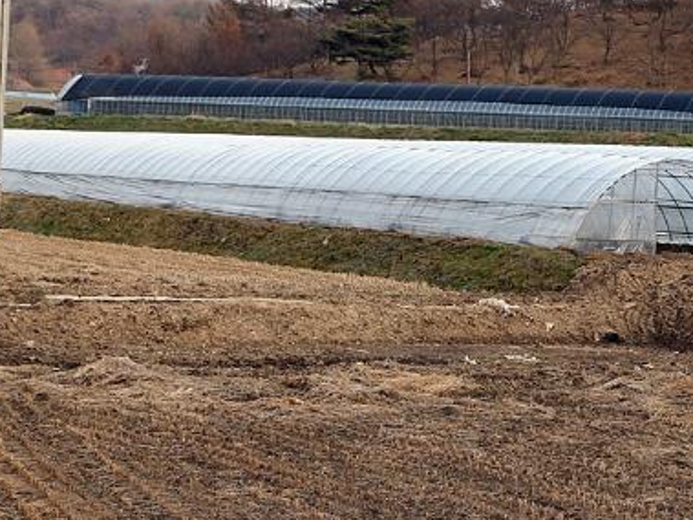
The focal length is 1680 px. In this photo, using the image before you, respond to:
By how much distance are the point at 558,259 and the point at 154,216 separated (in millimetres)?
14001

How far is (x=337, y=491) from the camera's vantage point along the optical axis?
41.9 feet

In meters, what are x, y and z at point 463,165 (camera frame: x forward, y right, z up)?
(36.52, 2.53, 2.04)

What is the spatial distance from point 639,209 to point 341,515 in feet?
70.5

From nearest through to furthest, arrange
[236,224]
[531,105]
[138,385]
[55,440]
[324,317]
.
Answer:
[55,440]
[138,385]
[324,317]
[236,224]
[531,105]

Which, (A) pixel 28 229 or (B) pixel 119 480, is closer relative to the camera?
(B) pixel 119 480

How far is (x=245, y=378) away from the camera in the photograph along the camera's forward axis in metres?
19.6

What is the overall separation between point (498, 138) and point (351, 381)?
4178cm

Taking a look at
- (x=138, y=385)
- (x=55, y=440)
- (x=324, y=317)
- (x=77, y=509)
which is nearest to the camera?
(x=77, y=509)

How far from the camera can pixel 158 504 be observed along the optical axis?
12288 mm

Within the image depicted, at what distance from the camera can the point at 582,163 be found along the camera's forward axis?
113 ft

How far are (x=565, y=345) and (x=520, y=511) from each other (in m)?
12.9

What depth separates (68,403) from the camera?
1713 cm

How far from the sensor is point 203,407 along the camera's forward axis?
1711 centimetres

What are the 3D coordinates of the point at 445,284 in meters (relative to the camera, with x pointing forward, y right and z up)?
(30.41, 1.78, -0.45)

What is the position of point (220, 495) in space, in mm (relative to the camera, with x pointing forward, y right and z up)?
(12616, -926, -1736)

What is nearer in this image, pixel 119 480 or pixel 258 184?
pixel 119 480

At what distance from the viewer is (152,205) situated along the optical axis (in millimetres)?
43229

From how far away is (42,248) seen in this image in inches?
1441

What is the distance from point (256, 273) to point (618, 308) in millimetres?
7975

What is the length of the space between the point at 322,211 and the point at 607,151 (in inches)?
276

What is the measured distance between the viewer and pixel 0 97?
25453mm
